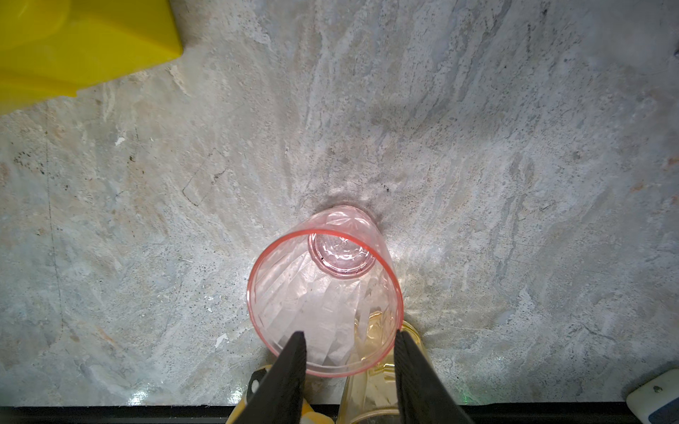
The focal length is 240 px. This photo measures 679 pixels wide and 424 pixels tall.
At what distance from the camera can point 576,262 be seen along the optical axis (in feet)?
0.64

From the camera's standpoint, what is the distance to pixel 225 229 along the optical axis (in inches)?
8.78

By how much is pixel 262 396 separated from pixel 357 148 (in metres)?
0.16

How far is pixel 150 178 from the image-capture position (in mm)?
219

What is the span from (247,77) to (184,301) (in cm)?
21.7

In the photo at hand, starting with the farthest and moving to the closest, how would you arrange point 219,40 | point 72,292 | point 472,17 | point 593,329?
point 72,292
point 593,329
point 219,40
point 472,17

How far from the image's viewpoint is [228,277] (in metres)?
0.23

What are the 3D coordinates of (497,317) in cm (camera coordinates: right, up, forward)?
(13.3, -9.2, 21.4)

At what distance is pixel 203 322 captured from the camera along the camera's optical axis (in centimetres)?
25.2

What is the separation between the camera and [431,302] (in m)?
0.22

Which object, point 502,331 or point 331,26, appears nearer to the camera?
point 331,26

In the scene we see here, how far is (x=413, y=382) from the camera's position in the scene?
65mm

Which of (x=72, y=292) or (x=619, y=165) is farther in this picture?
(x=72, y=292)

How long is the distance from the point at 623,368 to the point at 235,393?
384mm

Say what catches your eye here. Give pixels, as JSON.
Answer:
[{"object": "pink cup", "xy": [323, 293]}]

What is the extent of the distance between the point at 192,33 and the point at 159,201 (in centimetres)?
13.9

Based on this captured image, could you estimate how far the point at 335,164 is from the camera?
0.20 m

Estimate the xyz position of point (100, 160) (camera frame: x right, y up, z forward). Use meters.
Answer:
(-0.230, 0.041, 0.220)
